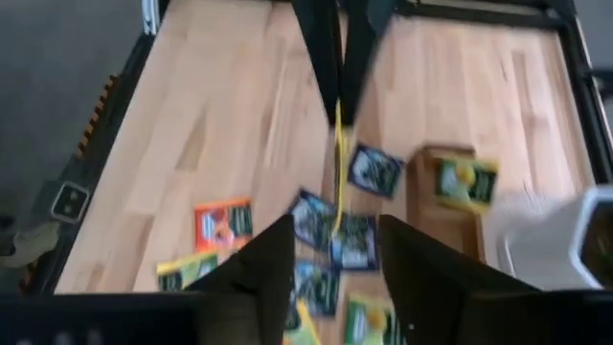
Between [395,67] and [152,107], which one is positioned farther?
[395,67]

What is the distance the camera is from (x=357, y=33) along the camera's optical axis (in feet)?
0.37

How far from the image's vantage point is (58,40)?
1.57 meters

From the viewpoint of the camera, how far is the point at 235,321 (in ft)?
0.15

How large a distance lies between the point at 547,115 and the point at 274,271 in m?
0.59

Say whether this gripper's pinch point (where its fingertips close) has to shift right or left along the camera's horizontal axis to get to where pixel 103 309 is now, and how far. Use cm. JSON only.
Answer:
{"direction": "left", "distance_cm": 3.4}

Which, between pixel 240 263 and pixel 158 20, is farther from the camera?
pixel 158 20

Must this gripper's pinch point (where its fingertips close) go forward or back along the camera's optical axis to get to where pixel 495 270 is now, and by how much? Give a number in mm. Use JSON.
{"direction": "back", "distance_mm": 44}

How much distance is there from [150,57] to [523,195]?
627 mm

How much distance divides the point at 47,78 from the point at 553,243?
2.00m

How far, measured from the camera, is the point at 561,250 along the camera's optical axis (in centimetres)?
28.6

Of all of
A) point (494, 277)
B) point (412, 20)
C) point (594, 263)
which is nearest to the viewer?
point (494, 277)

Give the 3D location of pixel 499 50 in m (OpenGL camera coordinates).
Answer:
(0.333, 0.222, -0.548)

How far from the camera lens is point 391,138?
47.6 cm

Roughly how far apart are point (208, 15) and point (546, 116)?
607mm

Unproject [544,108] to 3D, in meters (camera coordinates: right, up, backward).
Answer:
(0.380, 0.108, -0.504)

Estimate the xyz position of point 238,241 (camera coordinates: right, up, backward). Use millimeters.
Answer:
(-98, -89, -408)

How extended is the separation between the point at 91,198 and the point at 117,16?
5.480 feet

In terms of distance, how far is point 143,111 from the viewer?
481 mm

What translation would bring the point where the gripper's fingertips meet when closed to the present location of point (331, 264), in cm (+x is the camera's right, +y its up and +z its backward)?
(1.3, -9.8, -29.1)

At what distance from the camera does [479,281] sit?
61mm

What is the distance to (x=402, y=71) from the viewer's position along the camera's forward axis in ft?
1.72

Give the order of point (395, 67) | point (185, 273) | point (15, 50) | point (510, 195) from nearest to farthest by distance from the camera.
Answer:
point (185, 273)
point (510, 195)
point (395, 67)
point (15, 50)

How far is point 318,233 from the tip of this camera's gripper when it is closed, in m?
0.31

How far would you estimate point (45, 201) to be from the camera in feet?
1.21

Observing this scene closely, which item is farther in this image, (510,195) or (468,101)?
(468,101)
